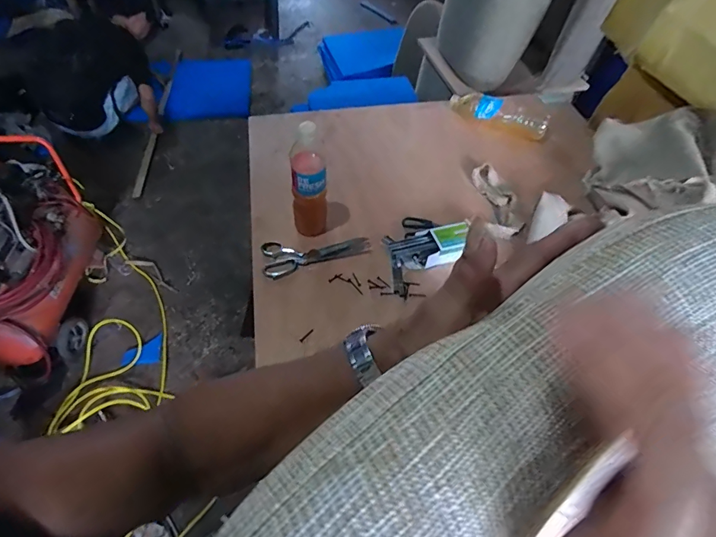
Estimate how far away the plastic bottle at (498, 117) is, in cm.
116.5
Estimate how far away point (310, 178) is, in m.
0.84
